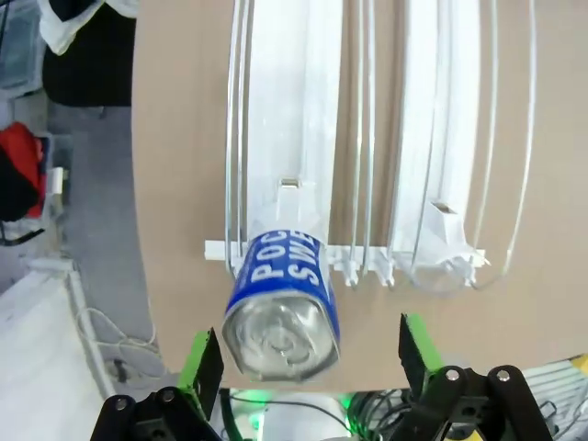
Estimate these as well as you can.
[request] Estimate the distance between the camera and the spot at x=238, y=304.
[reply] 5.1 inches
[request] Guess how far the spot at x=504, y=381 is from the lens.
[reply] 3.4 inches
[request] What's the camera depth reading for the spot at x=478, y=363?
[reply] 13.0 inches
[request] I'd like to know the distance between the spot at x=288, y=39 and the spot at x=533, y=116.
[reply] 8.8 inches
[request] How far away does the spot at x=81, y=65 sit from the point where this was shot?
[reply] 24.8 inches
